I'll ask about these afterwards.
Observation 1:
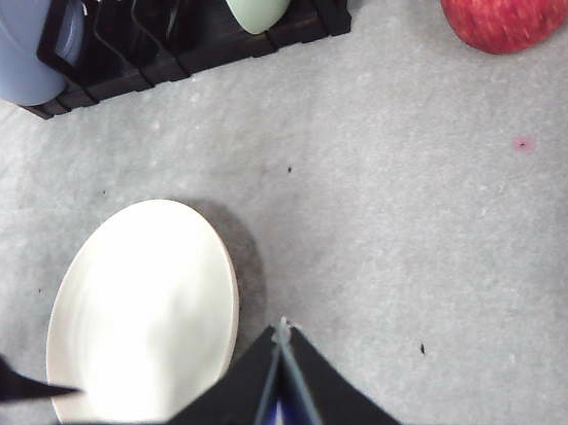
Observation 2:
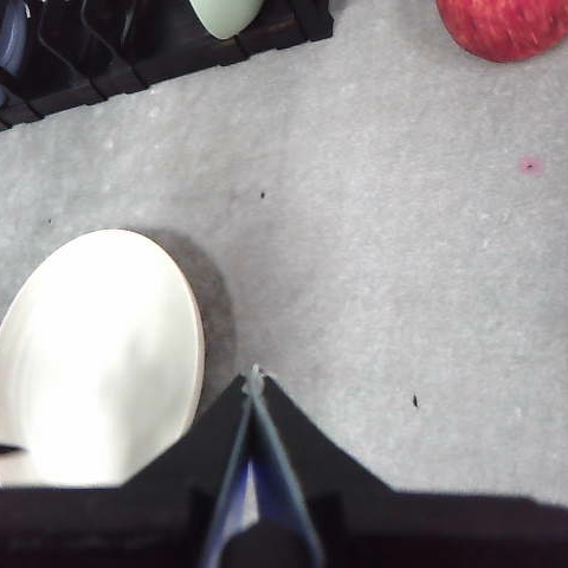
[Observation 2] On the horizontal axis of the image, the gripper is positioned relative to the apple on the left.
